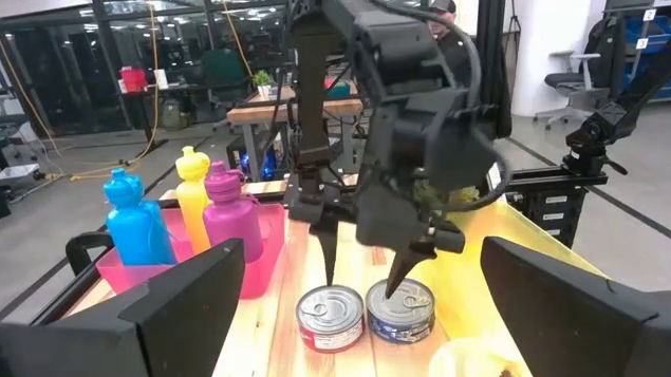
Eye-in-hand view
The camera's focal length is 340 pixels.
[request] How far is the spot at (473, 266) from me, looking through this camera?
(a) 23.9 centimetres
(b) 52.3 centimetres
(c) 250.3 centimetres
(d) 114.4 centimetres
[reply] b
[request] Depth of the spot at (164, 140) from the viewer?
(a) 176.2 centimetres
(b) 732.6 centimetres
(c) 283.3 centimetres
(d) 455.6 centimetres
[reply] d
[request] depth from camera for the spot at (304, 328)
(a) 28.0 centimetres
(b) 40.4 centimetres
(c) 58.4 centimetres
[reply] b
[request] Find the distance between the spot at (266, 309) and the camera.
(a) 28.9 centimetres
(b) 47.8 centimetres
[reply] b
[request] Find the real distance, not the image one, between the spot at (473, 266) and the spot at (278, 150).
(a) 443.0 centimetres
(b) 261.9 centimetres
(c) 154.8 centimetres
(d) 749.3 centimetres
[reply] b
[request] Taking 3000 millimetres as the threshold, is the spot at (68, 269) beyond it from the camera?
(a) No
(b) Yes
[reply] a
